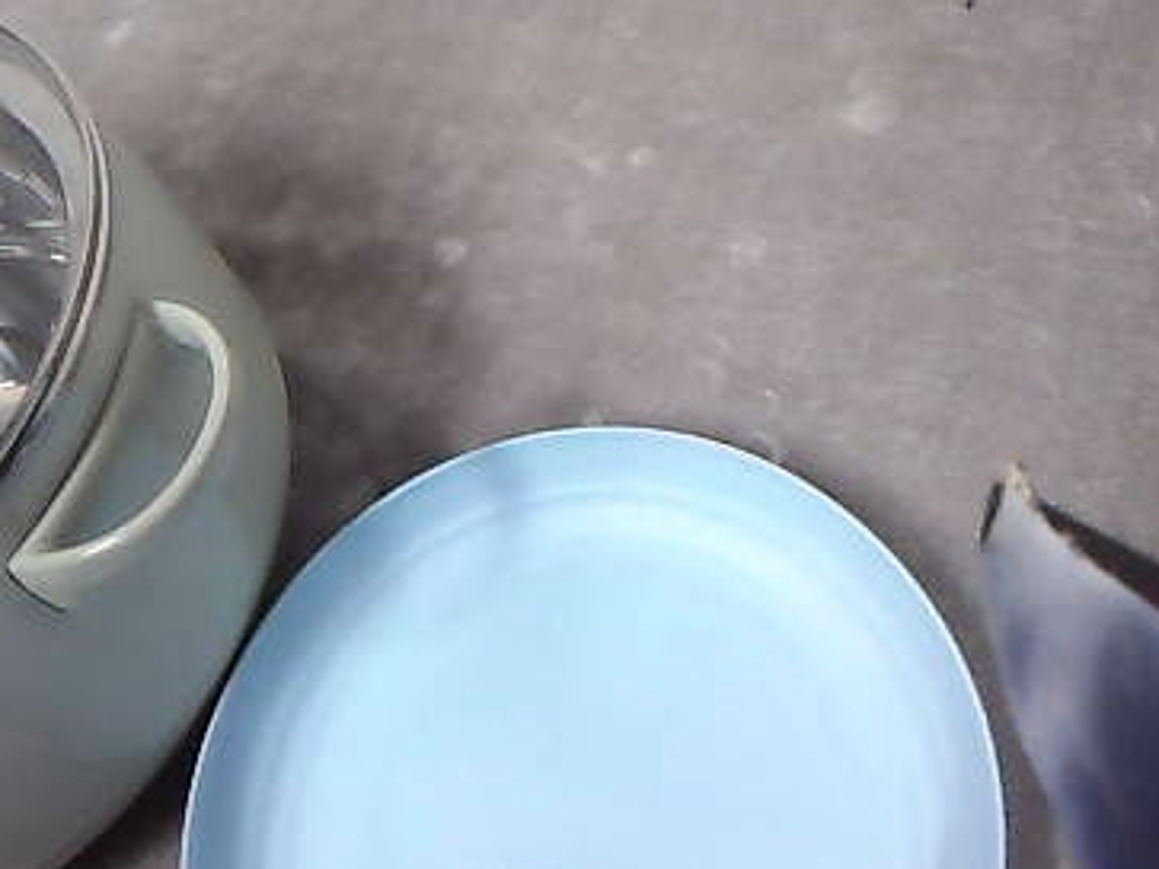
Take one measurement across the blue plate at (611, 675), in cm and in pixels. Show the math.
Actual size ~ 19.6 cm
Edge pixels: (215, 720), (984, 720)
Apparent size = 984 - 215 = 769 px
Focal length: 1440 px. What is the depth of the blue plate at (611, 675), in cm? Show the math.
Distance = focal length * actual size / apparent size = 1440 * 19.6 / 769 = 36.7 cm
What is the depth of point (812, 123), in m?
0.48
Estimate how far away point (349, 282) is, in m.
0.49
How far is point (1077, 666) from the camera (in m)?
0.11
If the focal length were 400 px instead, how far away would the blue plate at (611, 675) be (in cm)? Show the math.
Distance = focal length * actual size / apparent size = 400 * 19.6 / 769 = 10.2 cm
